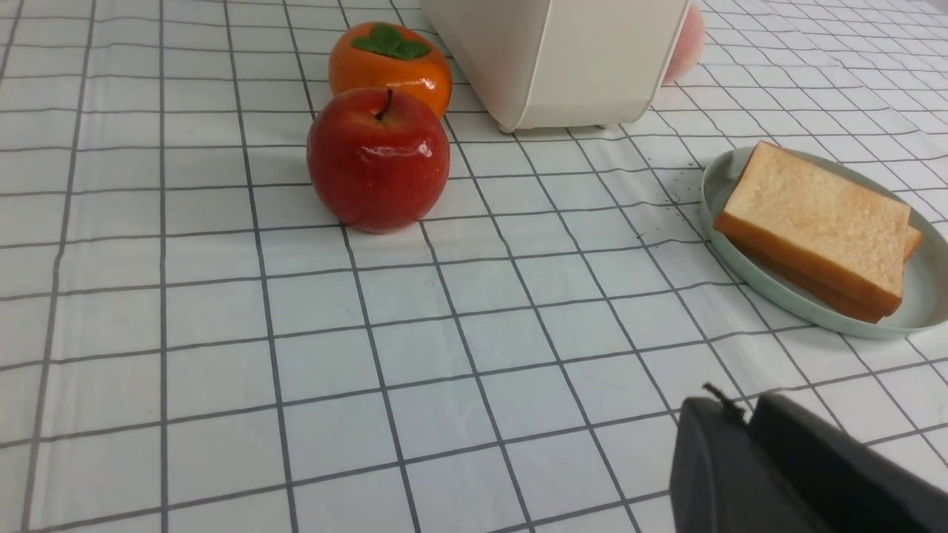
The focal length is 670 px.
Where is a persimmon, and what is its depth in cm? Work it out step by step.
Pixel: (391, 62)
Opposite edges: (331, 52), (452, 78)
Span in the image = √((452 - 331)² + (78 - 52)²) = 124 px
Physical span ≈ 8.1 cm
Depth = focal length · physical span / span in the image = 670 · 8.1 / 124 = 43.8 cm
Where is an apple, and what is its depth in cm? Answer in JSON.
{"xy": [378, 160], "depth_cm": 35.4}
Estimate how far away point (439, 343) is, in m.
0.35
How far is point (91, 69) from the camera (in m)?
0.46
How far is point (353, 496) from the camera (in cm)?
28.4
